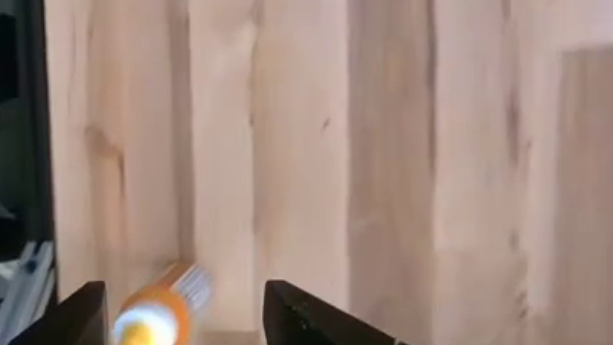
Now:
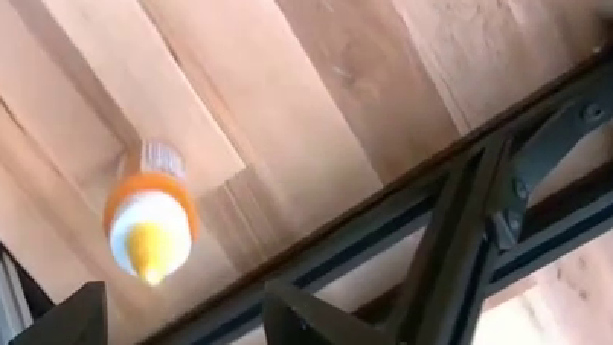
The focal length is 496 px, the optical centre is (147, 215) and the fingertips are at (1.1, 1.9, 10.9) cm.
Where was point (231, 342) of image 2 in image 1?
out of view
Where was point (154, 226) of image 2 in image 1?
[151, 332]
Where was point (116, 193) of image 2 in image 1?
[145, 289]
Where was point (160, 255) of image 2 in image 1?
out of view
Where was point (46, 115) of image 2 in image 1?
[143, 201]
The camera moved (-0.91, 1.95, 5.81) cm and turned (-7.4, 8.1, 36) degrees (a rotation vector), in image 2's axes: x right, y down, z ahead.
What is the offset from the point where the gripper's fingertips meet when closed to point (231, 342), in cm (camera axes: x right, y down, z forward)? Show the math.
Match in image 1: out of view, so can't triangulate
Estimated depth ~ 26.2 cm
Right of the camera = (x - centre x) * depth / focal length = (231 - 147) * 26.2 / 496 = 4.4 cm
Down from the camera = (y - centre y) * depth / focal length = (342 - 215) * 26.2 / 496 = 6.7 cm
From the fingertips = (right, down, depth) - fingertips = (4.4, 6.7, 26.2) - (1.1, 1.9, 10.9) = (3.3, 4.8, 15.3) cm
Would closing now pinch that exact spot? no
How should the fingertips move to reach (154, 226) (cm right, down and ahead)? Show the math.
Match in image 1: (151, 332)
Lens distortion: small
With the camera's turn undone = (151, 332) rotated by (7.4, -8.1, -36) degrees = (133, 267)
Shift in y = 267 - 226 = 41 px
Pixels from centre = 267 - 215 = 52 px
Depth = (focal length * move down - pixels from centre * move ahead) / shift = (496 * 1.95 - 52 * 5.81) / 41 = (967.2 - 302.12) / 41 = 665.08 / 41 = 16.2 cm
Right of the camera = (x - centre x) * depth / focal length = (154 - 147) * 16.2 / 496 = 0.2 cm
Down from the camera = (y - centre y) * depth / focal length = (226 - 215) * 16.2 / 496 = 0.4 cm
From the fingertips = (right, down, depth) - fingertips = (0.2, 0.4, 16.2) - (1.1, 1.9, 10.9) = (-0.9, -1.5, 5.3) cm
Would closing now pinch that exact spot? no
